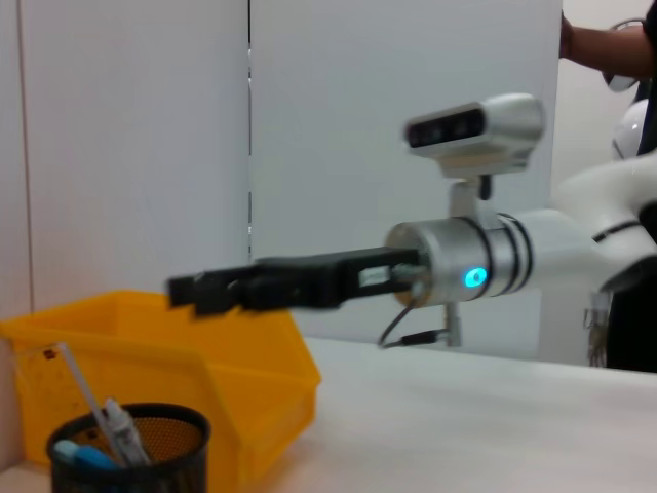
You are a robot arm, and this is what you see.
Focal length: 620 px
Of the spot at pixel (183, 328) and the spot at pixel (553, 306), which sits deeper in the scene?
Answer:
The spot at pixel (553, 306)
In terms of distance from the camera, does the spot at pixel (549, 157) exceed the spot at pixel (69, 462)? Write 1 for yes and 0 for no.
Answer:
1
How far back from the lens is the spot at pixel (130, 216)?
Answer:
~637 millimetres
